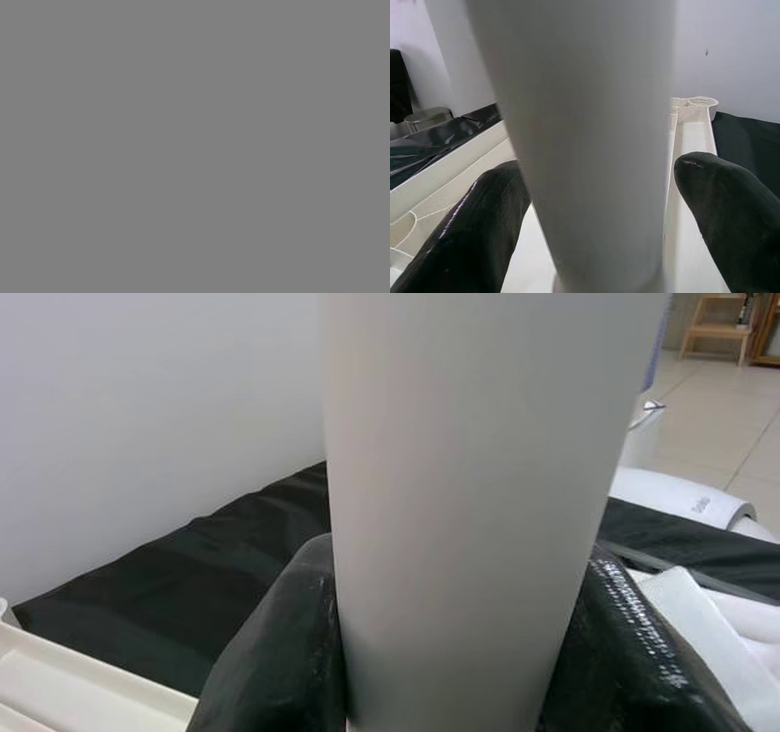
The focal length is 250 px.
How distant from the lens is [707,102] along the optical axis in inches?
18.45

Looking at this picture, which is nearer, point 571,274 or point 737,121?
point 571,274

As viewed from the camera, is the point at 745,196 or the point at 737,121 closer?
the point at 745,196

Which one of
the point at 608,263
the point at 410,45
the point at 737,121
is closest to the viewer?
the point at 608,263

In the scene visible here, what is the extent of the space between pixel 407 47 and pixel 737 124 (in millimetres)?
1018

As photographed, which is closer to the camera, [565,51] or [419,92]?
[565,51]

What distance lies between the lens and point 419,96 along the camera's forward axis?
0.921 m

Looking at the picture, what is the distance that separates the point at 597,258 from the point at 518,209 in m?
0.027

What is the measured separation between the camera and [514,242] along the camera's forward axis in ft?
0.239

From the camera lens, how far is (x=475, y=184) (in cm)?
7.4

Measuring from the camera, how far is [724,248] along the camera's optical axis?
0.069m

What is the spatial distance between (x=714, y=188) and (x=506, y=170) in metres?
0.065

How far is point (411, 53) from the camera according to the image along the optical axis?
2.774ft

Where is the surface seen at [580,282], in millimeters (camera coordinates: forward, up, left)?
(76, -43, 2)

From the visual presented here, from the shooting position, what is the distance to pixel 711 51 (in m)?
0.462

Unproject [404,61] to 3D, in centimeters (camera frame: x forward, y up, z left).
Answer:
(88.8, 29.6, 65.5)

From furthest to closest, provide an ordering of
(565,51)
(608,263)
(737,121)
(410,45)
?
(410,45) → (737,121) → (608,263) → (565,51)

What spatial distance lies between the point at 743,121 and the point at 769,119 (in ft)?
0.134

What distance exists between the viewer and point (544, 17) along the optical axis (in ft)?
0.152

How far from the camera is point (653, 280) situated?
0.291 ft

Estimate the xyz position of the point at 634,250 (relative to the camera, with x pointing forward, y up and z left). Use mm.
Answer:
(68, -30, -14)

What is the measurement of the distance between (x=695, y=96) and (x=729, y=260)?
47.4cm
